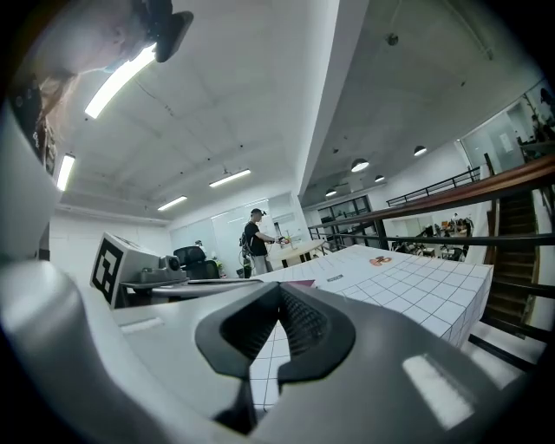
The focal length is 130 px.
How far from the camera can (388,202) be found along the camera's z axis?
5421 millimetres

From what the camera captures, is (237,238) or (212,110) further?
(237,238)

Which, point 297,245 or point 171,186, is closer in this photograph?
point 297,245

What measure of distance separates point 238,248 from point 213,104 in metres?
4.019

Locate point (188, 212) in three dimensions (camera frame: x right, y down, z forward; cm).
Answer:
(-357.1, -24.8, 451.2)

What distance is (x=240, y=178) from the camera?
14.741 feet

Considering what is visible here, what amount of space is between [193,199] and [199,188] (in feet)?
1.500

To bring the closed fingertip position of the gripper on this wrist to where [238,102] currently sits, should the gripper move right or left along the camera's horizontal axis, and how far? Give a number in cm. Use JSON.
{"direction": "left", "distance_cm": 82.0}

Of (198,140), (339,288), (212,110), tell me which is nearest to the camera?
(339,288)

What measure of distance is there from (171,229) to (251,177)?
3993 millimetres

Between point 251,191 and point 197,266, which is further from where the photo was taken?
point 251,191

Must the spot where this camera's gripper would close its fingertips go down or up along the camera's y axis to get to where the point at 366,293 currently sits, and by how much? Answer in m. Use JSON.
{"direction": "down", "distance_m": 0.216}

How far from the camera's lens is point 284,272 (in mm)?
963

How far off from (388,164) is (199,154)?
7.049 metres

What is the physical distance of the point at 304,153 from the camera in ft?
6.935

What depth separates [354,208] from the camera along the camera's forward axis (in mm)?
5734

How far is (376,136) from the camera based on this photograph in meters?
3.361

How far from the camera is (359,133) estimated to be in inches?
125.06

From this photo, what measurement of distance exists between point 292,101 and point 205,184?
13.662 ft

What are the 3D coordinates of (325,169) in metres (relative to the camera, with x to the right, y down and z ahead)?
(1.934, -2.109, 5.186)

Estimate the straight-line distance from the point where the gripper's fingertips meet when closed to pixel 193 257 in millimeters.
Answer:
1450

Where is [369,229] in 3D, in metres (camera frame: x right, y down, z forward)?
(4.844, 0.547, 6.242)

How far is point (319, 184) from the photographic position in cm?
565.7

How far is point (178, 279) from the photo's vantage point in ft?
0.431

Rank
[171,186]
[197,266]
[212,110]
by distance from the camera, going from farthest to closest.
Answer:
[171,186]
[212,110]
[197,266]

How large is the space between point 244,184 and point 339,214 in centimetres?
434.8

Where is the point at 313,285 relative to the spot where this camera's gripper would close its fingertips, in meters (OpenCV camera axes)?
(0.161, 0.252, 0.446)
